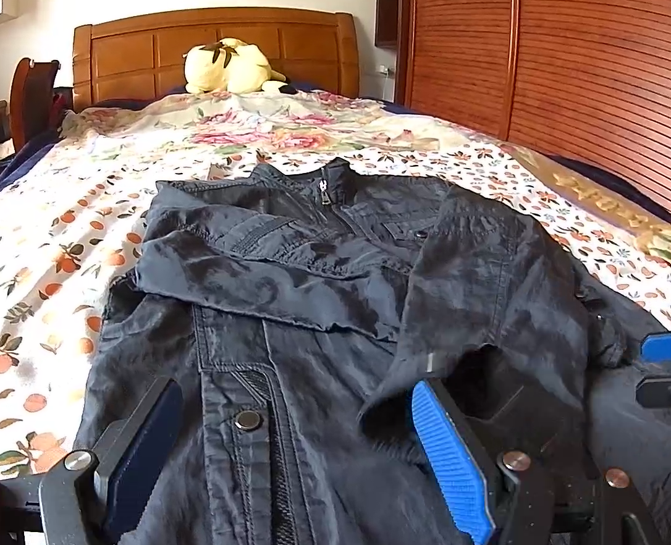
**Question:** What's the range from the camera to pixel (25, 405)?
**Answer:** 17.7 centimeters

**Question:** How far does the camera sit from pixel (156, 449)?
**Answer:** 8.2 centimeters

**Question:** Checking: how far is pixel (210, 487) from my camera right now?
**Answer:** 14.9 centimeters

